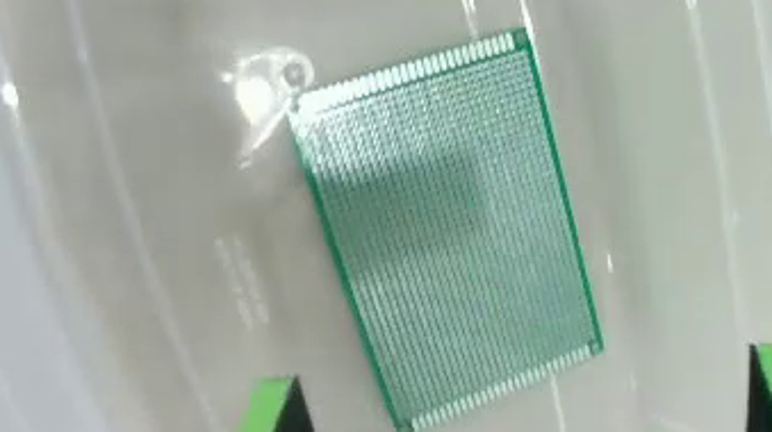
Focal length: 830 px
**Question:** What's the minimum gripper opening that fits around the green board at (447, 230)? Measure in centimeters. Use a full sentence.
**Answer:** The green board at (447, 230) is approximately 8.2 centimeters in width.

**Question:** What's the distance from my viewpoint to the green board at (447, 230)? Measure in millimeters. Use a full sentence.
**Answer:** Measured from the camera, the green board at (447, 230) is 269 millimeters away.

